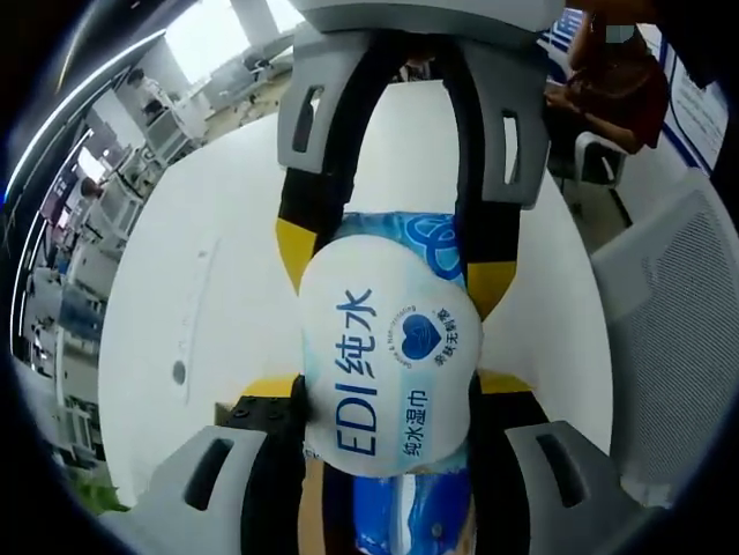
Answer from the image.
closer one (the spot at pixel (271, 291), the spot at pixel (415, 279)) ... the spot at pixel (415, 279)
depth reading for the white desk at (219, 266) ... 33.4 centimeters
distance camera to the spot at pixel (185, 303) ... 31.8 centimeters
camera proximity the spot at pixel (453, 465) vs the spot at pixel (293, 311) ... the spot at pixel (453, 465)
